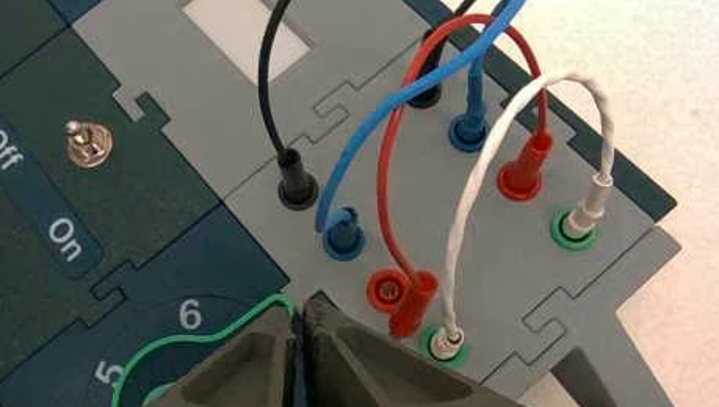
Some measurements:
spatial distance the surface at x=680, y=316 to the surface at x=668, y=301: 0.7 centimeters
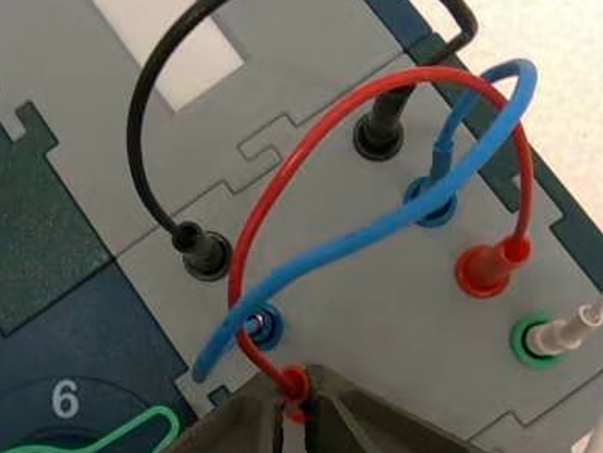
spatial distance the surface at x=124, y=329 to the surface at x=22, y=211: 4.2 centimeters
